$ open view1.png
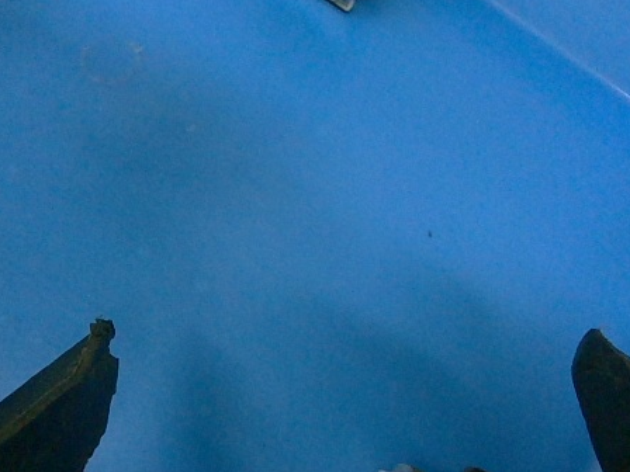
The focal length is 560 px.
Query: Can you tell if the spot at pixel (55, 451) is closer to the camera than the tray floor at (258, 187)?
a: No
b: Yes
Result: b: Yes
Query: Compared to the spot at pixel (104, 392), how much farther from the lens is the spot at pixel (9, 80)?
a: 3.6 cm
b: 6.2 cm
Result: b: 6.2 cm
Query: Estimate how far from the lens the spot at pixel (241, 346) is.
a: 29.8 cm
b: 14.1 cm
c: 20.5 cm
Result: b: 14.1 cm
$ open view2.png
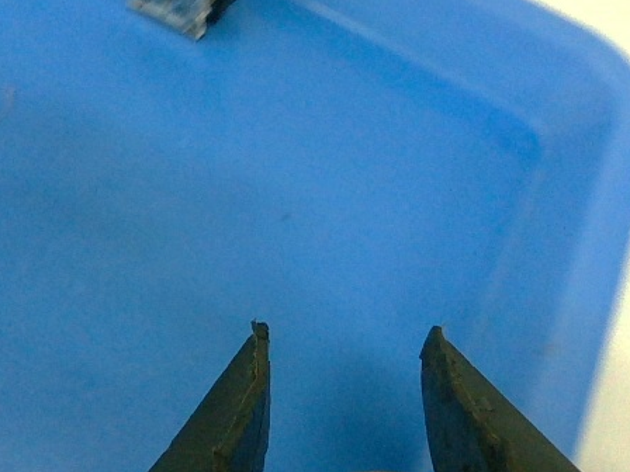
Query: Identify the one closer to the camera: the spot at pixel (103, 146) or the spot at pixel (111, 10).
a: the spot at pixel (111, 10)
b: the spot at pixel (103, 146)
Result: b: the spot at pixel (103, 146)
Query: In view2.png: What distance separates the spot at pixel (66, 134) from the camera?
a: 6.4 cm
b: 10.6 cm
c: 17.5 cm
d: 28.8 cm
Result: c: 17.5 cm
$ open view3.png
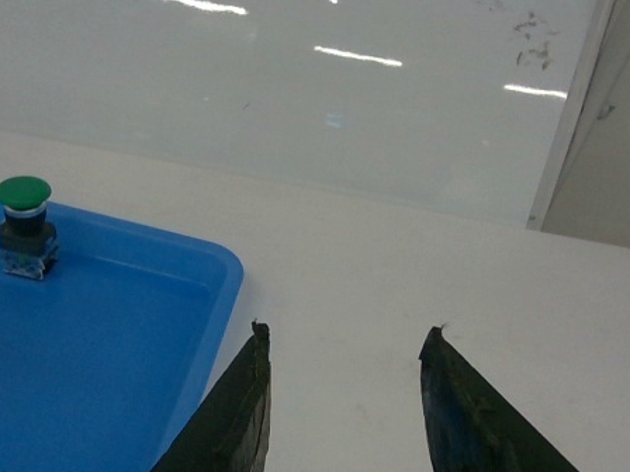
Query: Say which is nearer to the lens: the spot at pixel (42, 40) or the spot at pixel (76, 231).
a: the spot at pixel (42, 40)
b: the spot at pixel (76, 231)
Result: b: the spot at pixel (76, 231)
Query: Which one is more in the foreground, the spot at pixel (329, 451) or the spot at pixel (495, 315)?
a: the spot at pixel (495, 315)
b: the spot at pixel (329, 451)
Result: b: the spot at pixel (329, 451)
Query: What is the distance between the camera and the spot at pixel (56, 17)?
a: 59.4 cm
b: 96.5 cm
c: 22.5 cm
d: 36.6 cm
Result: a: 59.4 cm
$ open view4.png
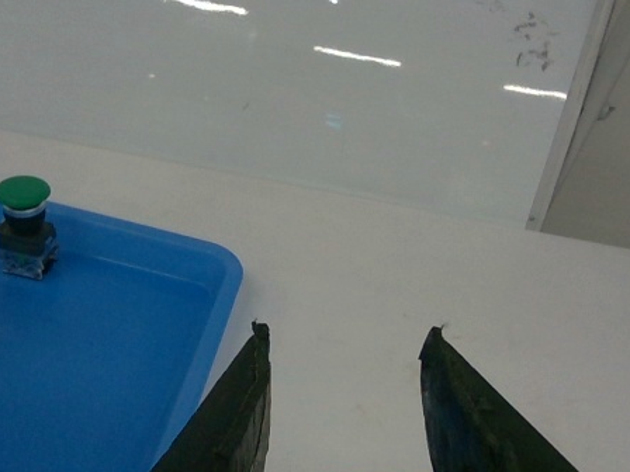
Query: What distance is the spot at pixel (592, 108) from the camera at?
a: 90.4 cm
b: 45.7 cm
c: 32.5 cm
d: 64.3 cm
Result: d: 64.3 cm
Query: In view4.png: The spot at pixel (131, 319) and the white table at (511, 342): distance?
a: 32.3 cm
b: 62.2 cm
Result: a: 32.3 cm
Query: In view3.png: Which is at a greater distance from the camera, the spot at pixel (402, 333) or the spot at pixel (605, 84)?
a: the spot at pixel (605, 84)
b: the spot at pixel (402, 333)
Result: a: the spot at pixel (605, 84)
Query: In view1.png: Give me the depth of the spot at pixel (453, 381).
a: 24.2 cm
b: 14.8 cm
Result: b: 14.8 cm
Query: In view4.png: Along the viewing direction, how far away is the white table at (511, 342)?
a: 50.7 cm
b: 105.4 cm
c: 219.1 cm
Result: a: 50.7 cm
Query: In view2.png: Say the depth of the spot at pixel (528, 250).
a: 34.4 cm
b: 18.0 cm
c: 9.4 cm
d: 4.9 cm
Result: b: 18.0 cm
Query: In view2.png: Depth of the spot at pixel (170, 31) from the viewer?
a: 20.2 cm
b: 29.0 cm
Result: a: 20.2 cm
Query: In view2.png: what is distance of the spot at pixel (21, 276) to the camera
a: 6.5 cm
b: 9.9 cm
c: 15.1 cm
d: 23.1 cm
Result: c: 15.1 cm
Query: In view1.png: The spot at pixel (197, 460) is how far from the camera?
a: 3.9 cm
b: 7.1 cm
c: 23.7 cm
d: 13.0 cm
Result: d: 13.0 cm
